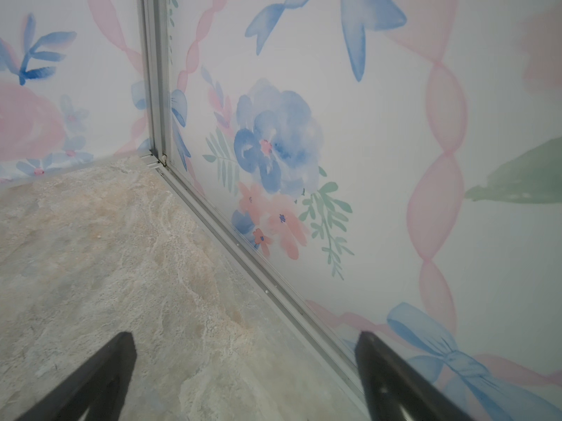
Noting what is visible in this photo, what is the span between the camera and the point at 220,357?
10.68 inches

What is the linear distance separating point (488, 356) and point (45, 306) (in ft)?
1.51

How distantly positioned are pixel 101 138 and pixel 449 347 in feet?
1.92

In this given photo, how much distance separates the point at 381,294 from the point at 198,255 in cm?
25.4

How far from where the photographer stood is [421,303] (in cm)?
26.5

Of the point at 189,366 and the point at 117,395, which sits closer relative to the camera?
the point at 117,395

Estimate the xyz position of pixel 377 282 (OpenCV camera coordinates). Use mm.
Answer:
(106, 77, 287)

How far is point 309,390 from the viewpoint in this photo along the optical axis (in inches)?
11.21

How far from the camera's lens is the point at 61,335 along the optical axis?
0.23 meters

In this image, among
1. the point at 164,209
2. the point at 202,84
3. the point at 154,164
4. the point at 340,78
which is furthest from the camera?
the point at 154,164

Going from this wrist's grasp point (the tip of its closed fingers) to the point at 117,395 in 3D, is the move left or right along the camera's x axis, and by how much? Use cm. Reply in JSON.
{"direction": "left", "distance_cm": 4.8}

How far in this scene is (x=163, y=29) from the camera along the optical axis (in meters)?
0.36

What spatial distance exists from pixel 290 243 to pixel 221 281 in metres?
0.11

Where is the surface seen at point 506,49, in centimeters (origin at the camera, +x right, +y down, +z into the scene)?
(14.1, -9.5, 17.2)

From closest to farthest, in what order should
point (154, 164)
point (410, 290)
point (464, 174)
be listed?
point (464, 174), point (410, 290), point (154, 164)

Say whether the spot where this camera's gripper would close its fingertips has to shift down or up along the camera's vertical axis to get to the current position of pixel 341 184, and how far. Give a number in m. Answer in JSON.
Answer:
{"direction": "up", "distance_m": 0.078}

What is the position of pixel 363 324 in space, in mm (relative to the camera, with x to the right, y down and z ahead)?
(102, 136, 319)

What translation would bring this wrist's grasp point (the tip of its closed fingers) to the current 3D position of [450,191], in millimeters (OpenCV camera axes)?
(149, -65, 121)

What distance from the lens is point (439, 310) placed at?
25.6cm

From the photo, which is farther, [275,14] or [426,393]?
[275,14]

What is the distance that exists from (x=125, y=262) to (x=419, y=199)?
0.36 metres

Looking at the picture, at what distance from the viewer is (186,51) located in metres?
0.35

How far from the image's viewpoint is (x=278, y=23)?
0.25 m

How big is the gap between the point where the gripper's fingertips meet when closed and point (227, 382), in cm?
21.3

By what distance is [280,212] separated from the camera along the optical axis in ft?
1.15

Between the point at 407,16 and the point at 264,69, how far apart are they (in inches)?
5.76

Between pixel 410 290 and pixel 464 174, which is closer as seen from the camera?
pixel 464 174
